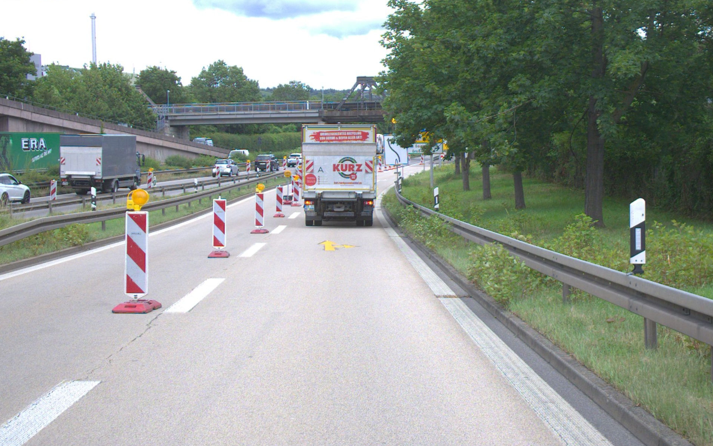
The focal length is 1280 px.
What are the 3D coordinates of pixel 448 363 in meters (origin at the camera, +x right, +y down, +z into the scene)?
(0.84, 1.28, 11.81)

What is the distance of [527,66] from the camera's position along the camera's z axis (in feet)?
96.0

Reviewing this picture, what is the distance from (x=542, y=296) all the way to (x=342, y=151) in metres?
27.5

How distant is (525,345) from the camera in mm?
13194

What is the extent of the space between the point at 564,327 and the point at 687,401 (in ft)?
14.8

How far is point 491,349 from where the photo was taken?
42.2 ft

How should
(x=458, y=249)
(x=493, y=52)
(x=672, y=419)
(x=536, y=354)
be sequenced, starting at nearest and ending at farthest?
(x=672, y=419)
(x=536, y=354)
(x=458, y=249)
(x=493, y=52)

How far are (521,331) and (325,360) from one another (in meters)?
2.90

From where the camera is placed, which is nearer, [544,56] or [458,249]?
[458,249]

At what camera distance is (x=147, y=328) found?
14.4 meters

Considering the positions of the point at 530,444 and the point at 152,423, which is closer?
the point at 530,444

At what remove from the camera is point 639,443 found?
8086 mm

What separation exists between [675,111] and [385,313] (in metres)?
17.1

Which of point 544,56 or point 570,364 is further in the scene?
point 544,56

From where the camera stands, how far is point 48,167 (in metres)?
75.4

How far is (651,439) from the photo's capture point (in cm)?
783

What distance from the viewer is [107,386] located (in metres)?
10.3

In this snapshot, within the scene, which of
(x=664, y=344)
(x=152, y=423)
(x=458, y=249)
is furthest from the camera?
(x=458, y=249)

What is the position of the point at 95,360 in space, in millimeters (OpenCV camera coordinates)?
(-2394, 1251, 11763)

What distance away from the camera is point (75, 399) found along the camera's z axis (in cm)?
959

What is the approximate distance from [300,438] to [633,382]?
8.54 feet

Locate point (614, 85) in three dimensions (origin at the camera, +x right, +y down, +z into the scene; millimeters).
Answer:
(5692, -3012, 28345)

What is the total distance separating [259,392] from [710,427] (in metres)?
3.81
